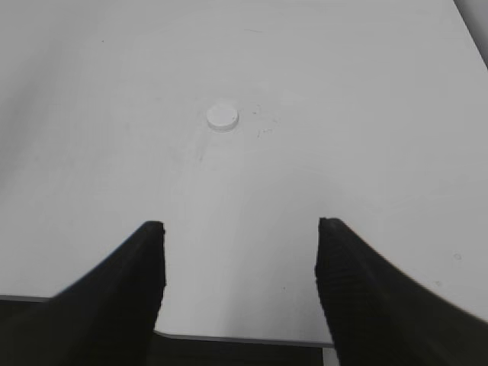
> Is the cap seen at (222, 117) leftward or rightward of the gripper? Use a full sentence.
The cap seen at (222, 117) is positioned to the gripper's left.
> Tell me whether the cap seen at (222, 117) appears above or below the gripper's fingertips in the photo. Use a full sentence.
In the photo, the cap seen at (222, 117) is above the gripper's fingertips.
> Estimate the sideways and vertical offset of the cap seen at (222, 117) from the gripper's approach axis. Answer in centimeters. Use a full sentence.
Aligning the claw with the cap seen at (222, 117) in the gripper's own frame takes 1.8 cm left and 5.8 cm down.
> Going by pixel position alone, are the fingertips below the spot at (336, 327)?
No.
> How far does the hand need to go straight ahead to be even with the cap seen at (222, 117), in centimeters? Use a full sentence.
Depth-wise, along the approach, the cap seen at (222, 117) lies in front of the fingers by 34.1 cm.
